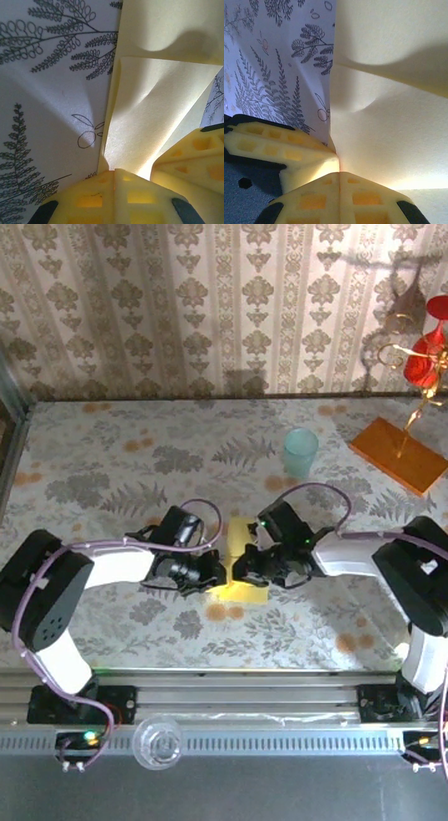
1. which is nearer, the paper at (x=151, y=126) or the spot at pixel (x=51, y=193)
the spot at pixel (x=51, y=193)
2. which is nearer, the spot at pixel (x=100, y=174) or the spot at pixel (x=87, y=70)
the spot at pixel (x=87, y=70)
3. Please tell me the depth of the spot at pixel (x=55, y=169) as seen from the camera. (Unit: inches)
Roughly 3 in from the viewpoint.
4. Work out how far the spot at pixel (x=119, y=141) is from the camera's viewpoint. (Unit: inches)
Estimated at 3 in.
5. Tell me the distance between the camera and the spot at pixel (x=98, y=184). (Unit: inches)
3 in or so.
